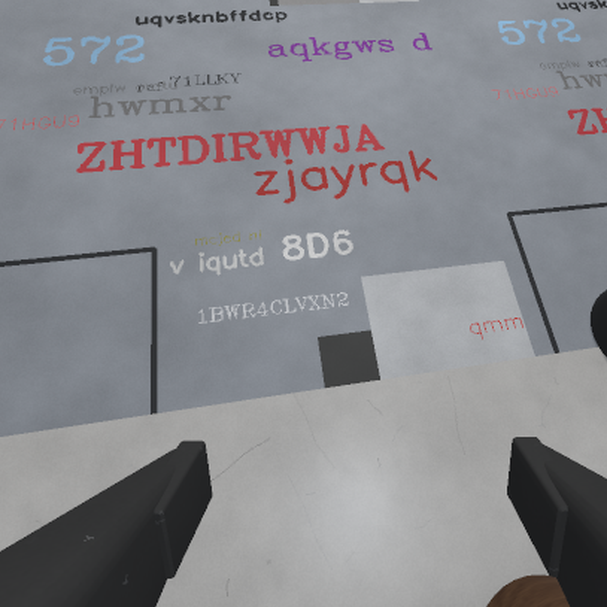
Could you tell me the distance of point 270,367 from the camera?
19.3cm

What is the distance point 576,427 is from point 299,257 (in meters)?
0.155

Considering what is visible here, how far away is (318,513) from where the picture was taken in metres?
0.167

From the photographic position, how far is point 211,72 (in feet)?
0.880

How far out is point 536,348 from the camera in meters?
0.192

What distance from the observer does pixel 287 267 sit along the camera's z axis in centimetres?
21.3

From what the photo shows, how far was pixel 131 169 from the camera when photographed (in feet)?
0.786

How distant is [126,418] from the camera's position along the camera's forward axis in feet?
0.608

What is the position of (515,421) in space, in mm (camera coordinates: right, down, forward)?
(97, 54, 178)

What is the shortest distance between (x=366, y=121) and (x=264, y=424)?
184mm

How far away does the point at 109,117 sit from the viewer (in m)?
0.255

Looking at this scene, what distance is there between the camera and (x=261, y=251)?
21.8 centimetres

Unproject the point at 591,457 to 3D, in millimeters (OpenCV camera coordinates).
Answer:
(129, 69, 170)

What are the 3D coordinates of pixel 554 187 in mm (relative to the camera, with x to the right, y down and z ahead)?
(145, -67, 230)
